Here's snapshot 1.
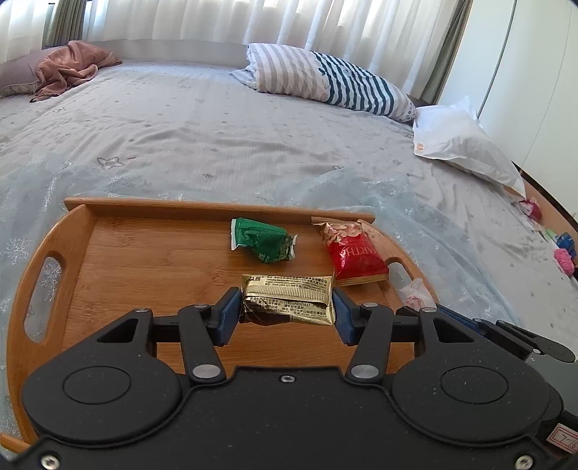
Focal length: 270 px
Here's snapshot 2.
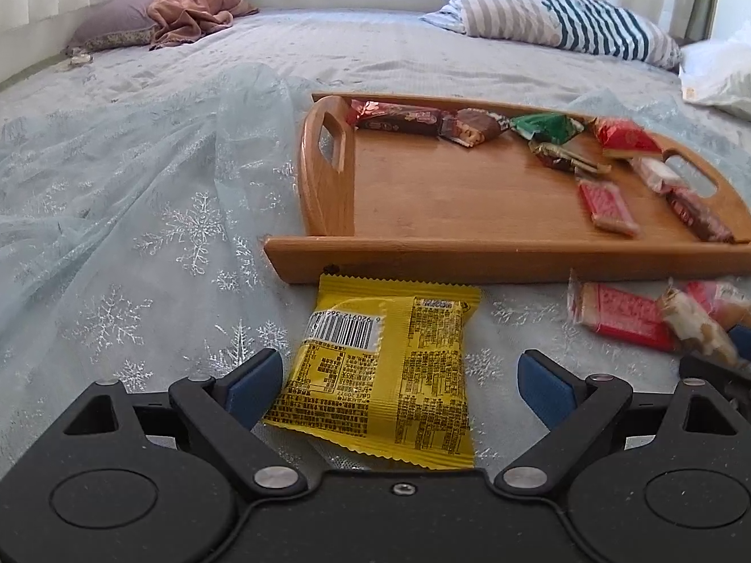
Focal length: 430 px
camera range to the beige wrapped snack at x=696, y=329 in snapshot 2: 0.174 m.
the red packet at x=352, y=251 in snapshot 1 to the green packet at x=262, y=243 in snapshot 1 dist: 0.087 m.
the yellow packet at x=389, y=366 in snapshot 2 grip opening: 0.065 m.
